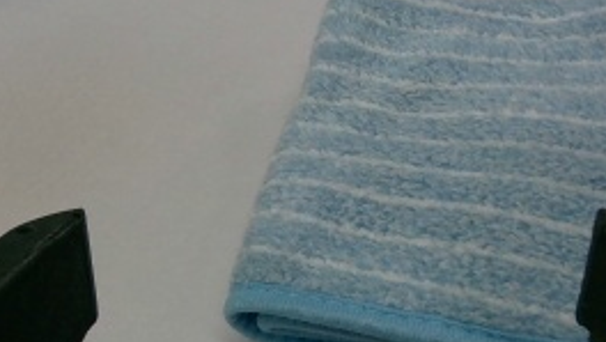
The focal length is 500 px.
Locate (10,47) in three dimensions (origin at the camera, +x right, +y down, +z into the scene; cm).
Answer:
(-18.8, -8.0, 31.6)

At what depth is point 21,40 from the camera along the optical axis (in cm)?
31.9

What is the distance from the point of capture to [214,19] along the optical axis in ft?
0.940

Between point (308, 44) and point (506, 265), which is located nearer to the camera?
point (506, 265)

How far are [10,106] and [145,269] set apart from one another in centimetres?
15.4

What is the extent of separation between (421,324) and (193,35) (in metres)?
0.208

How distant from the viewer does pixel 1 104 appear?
0.899ft

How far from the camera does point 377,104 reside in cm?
20.4

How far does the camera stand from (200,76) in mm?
253

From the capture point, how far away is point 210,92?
0.242 meters

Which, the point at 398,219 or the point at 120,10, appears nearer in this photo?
the point at 398,219

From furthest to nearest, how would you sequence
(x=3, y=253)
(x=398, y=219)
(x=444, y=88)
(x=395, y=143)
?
(x=444, y=88)
(x=395, y=143)
(x=398, y=219)
(x=3, y=253)

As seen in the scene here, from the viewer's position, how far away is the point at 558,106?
19.3 cm

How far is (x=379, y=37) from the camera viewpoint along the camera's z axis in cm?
23.1

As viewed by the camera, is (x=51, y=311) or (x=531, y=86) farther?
(x=531, y=86)

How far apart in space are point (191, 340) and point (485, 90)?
0.489 feet

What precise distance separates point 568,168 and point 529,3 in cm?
9.9

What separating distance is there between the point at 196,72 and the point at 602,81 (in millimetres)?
181

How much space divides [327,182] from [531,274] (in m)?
0.071

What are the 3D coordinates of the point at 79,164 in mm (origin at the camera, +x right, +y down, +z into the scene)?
(-103, -3, 227)

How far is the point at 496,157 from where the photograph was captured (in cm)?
18.3

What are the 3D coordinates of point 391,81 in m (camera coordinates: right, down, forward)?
(0.037, -0.038, 0.213)

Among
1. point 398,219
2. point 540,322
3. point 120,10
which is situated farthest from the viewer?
point 120,10
